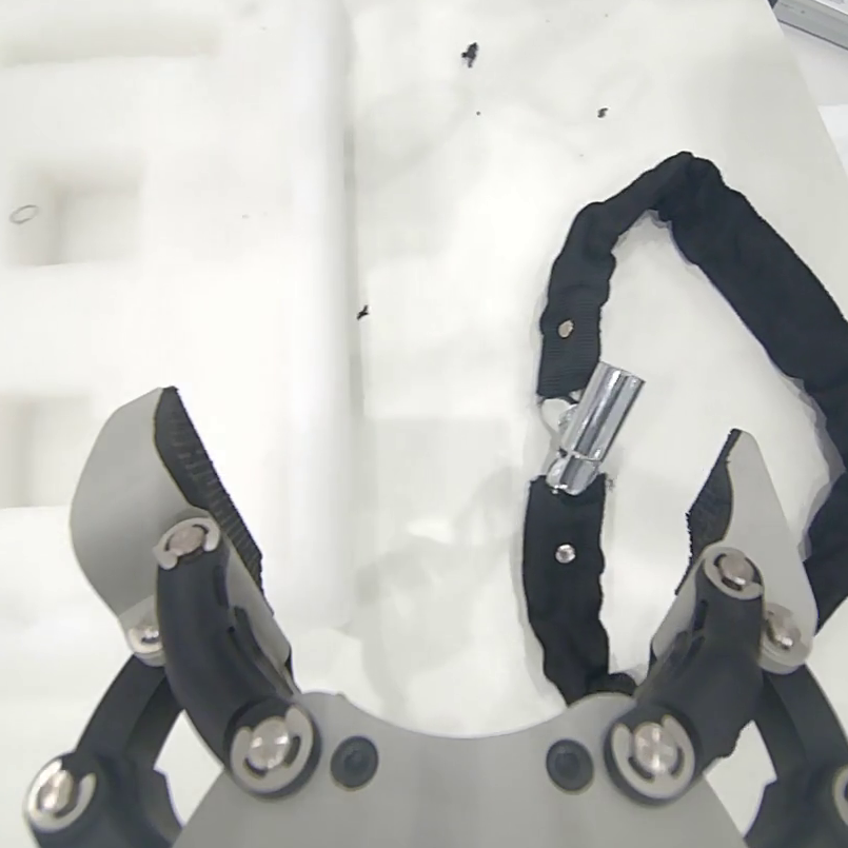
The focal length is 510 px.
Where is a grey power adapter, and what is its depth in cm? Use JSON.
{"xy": [837, 12], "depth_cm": 96.4}
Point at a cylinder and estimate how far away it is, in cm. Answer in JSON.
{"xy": [595, 430], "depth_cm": 17.8}
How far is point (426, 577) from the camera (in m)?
0.197
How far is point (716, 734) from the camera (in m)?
0.065
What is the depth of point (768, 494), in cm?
10.0
